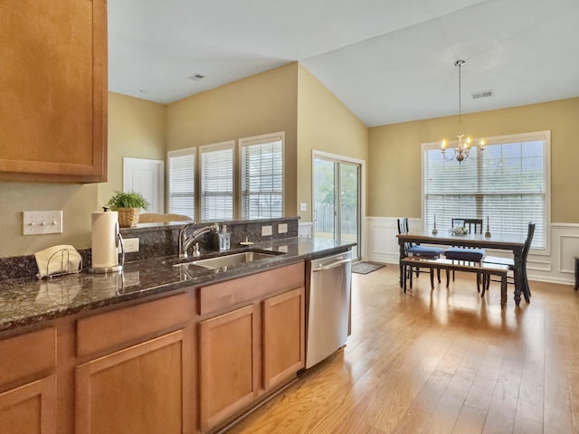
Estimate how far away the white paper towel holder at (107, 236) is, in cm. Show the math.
Edges: (107, 207), (106, 273)
Physical size ≈ 34.4 cm
Apparent size = √((107 - 106)² + (273 - 207)²) = 66 px
Focal length ≈ 340 px
Depth = focal length · physical size / apparent size = 340 · 34.4 / 66 = 177.2 cm
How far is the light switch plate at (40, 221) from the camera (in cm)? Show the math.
Edges: (22, 223), (63, 222)
Physical size ≈ 20.2 cm
Apparent size = √((63 - 22)² + (223 - 222)²) = 41 px
Depth = focal length · physical size / apparent size = 340 · 20.2 / 41 = 167.5 cm
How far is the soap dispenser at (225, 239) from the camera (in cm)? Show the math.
Edges: (224, 224), (224, 251)
Physical size ≈ 19.9 cm
Apparent size = 251 - 224 = 27 px
Depth = focal length · physical size / apparent size = 340 · 19.9 / 27 = 250.6 cm
